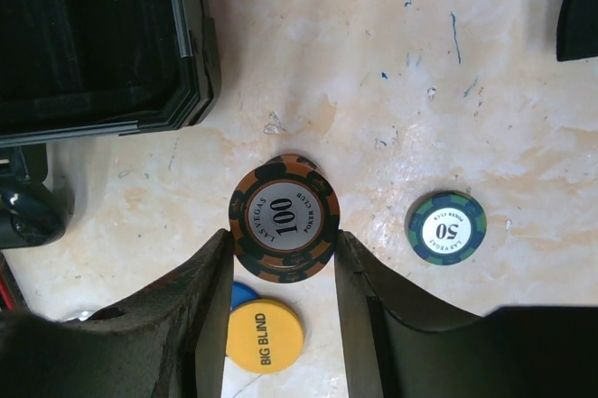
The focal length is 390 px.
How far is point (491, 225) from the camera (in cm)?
21.4
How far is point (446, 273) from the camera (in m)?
0.221
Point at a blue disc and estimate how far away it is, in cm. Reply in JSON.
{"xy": [244, 294], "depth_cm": 22.5}
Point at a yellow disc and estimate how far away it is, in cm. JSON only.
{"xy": [266, 334], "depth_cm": 22.6}
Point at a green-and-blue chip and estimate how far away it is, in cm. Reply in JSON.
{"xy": [446, 224], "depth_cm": 20.8}
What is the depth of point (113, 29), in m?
0.187
